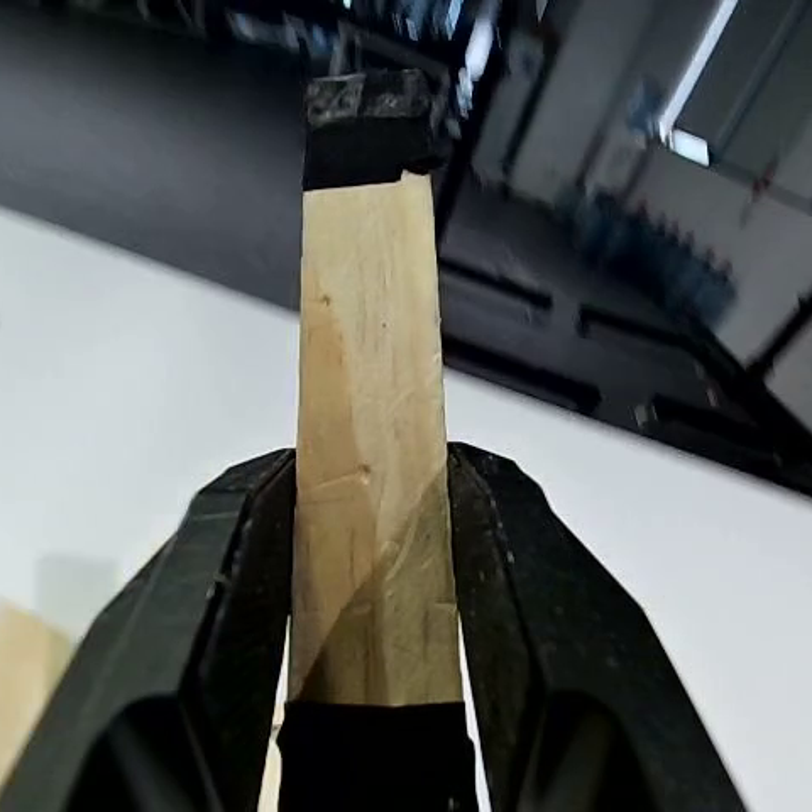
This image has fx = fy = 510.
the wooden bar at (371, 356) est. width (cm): 3
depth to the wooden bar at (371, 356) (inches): 4
